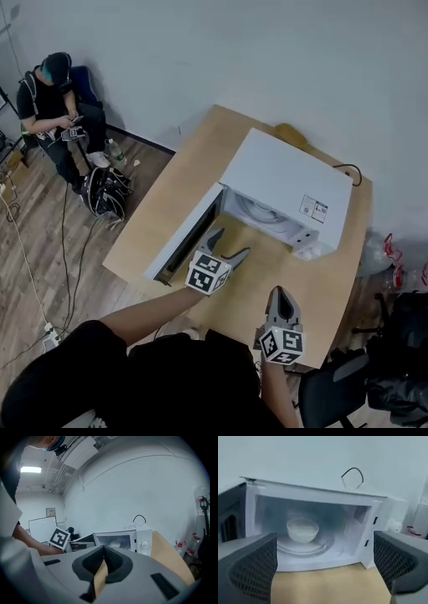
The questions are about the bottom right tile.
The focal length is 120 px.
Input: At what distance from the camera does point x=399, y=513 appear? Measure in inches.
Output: 10.9
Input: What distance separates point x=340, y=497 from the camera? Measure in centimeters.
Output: 22.8
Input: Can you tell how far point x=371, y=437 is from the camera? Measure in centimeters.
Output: 67.4
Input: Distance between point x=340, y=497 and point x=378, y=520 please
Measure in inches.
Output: 5.5
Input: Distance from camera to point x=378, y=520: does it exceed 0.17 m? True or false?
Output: true
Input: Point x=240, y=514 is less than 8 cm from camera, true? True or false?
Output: false
